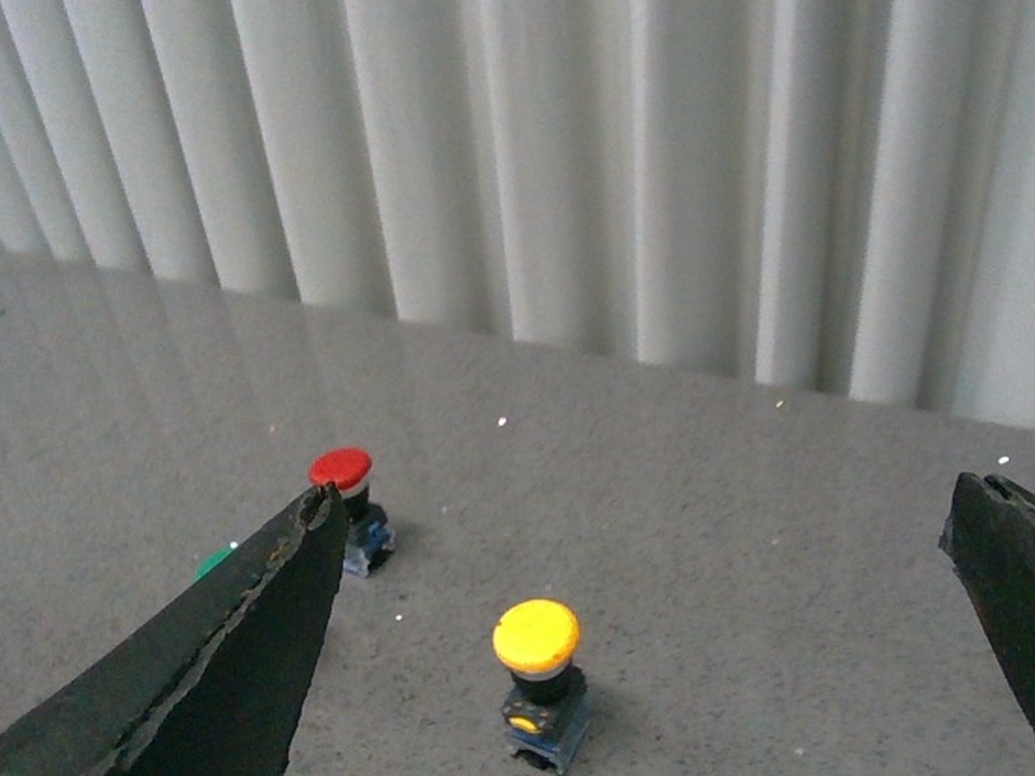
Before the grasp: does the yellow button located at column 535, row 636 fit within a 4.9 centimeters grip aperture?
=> yes
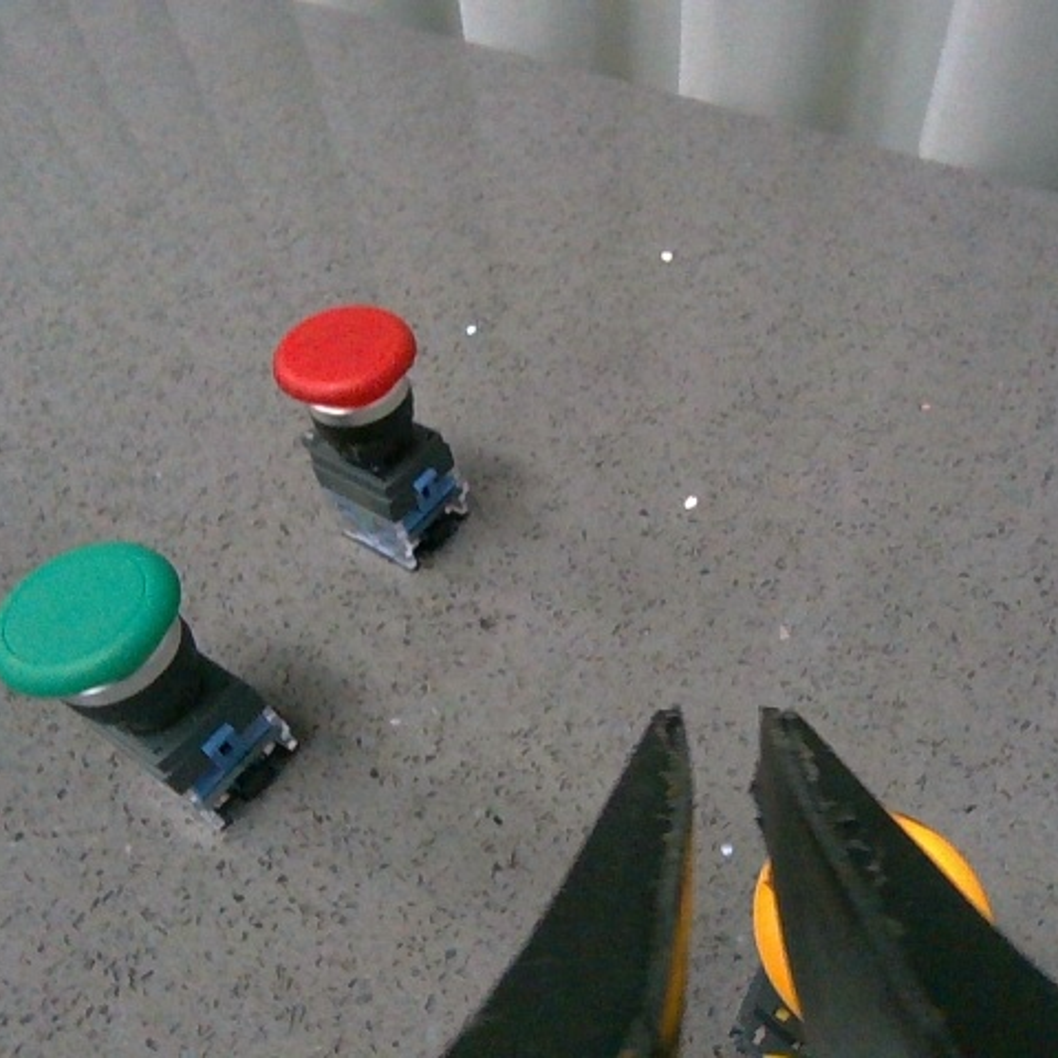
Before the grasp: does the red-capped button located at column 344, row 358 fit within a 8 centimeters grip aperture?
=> yes
